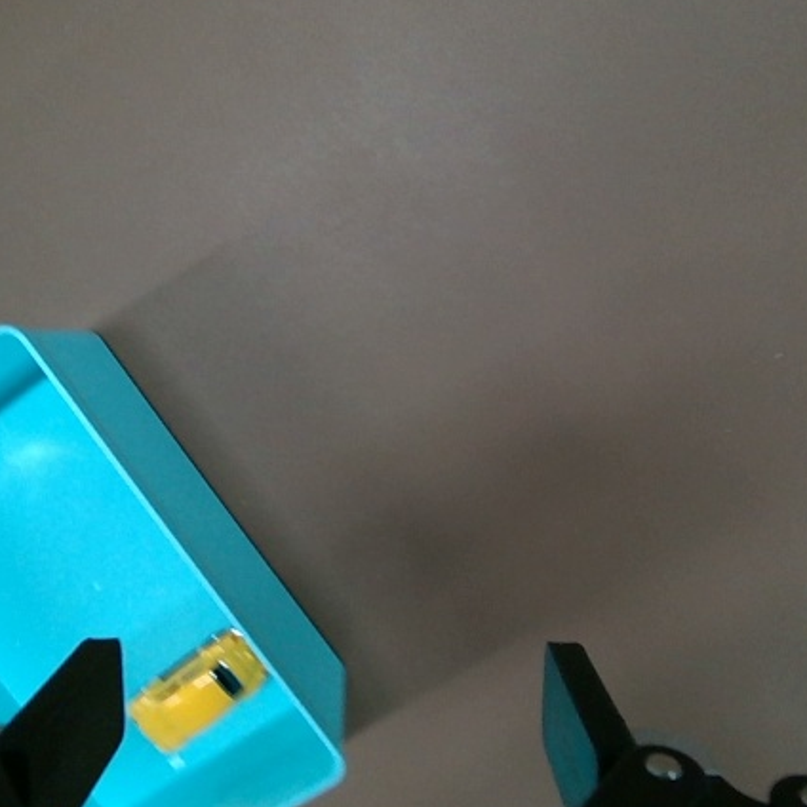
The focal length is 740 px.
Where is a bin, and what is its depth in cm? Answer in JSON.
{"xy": [216, 535], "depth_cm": 46.3}
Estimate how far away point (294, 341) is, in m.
0.49
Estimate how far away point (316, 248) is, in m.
0.48
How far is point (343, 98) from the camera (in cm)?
46.0
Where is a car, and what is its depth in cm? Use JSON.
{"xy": [196, 688], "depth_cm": 49.3}
